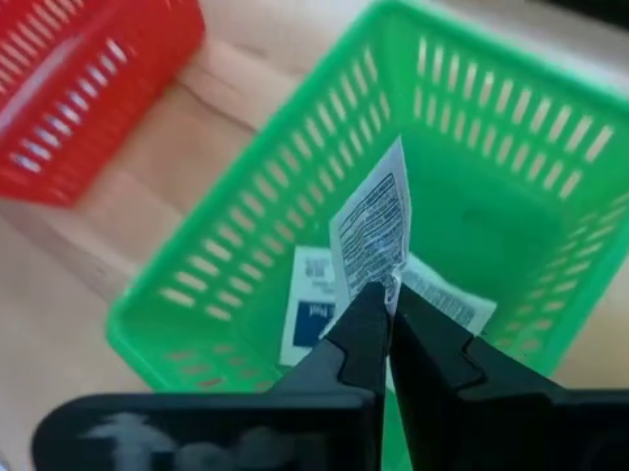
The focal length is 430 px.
Which one is less deep in the scene, the green bin near column 553, row 156 or the point at column 384, row 199? -> point at column 384, row 199
depth of the point at column 41, row 34
In inches, please. No need to be exact. Digits only. -> 10
What depth does the camera see the point at column 220, row 233 at? In inches, please. No need to be exact. Digits only. -> 6
How far is the green bin near column 553, row 156 located from the point at column 32, row 238? In inches, please. No need to be exact. Digits only. -> 10
Need to know the nearer one: the point at column 333, row 336 or the point at column 561, row 364. -> point at column 333, row 336
Give me the depth of the point at column 32, row 238. In inches, please. No need to be exact. Digits only. -> 9
Measure the point at column 41, row 34 to the point at column 561, row 364, straight line. In inches, please. No need to be exact. Digits only. -> 13
Tell me the distance between the camera and the point at column 199, row 149. In inches, please. No need to be exact. Digits only. -> 9
